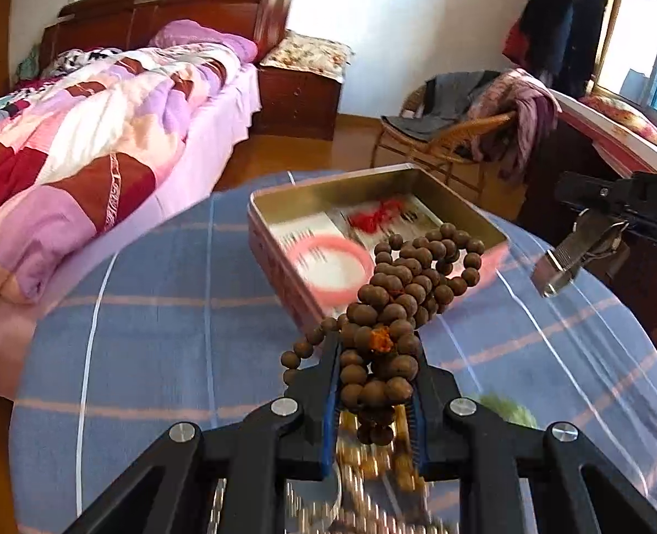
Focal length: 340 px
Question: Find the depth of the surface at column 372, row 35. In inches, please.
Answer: About 76.8in

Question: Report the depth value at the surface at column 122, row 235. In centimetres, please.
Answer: About 55.0cm

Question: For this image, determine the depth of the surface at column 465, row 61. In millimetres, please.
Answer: About 2060mm

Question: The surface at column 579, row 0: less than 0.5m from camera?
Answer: No

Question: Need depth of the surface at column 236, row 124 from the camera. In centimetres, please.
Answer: About 145.7cm

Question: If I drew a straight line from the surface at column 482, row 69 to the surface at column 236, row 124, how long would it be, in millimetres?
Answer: About 1924mm

